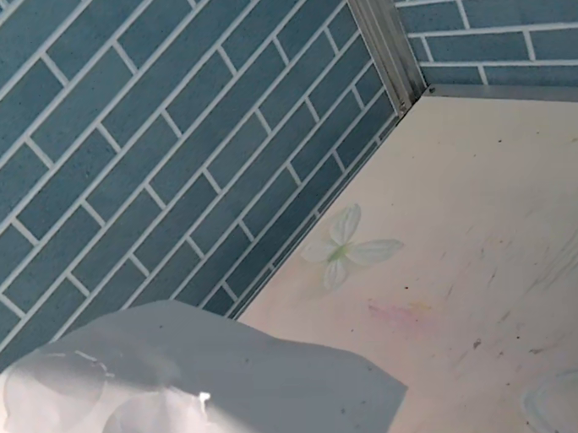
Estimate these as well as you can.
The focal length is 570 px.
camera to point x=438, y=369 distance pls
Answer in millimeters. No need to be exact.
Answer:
510 mm.
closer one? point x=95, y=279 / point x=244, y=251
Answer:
Point x=95, y=279.
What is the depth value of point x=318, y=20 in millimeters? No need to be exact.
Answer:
733 mm.
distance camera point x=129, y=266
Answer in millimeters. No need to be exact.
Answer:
627 mm.
